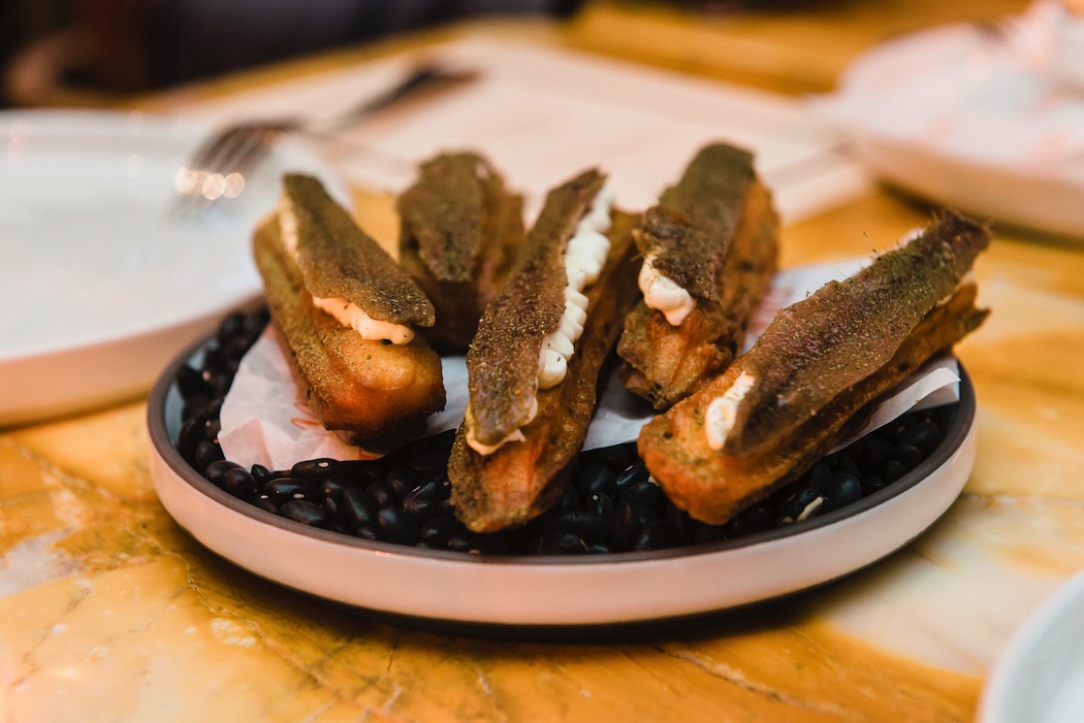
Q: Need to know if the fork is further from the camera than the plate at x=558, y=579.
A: yes
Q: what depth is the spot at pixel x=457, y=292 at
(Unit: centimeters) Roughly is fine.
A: 40 cm
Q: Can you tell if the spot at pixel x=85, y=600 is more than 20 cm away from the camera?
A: yes
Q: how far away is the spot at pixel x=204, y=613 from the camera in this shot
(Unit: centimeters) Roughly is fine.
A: 36 cm
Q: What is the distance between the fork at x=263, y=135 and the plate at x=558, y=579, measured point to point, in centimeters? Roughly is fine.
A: 36 cm
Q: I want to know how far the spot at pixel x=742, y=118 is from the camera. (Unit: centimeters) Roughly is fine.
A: 71 cm
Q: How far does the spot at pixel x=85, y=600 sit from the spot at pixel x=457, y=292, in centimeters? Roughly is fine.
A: 12 cm
